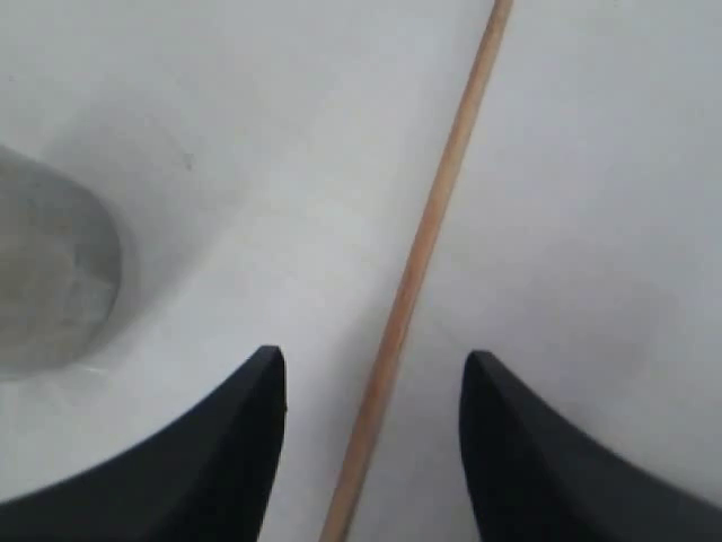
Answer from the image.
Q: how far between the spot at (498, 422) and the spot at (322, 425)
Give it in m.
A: 0.100
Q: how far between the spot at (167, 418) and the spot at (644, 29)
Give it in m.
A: 0.212
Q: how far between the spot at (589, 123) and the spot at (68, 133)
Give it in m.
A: 0.184
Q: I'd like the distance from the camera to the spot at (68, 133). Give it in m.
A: 0.200
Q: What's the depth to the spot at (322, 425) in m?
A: 0.181
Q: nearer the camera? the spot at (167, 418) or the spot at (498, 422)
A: spot at (498, 422)
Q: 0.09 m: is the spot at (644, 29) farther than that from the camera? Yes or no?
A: yes
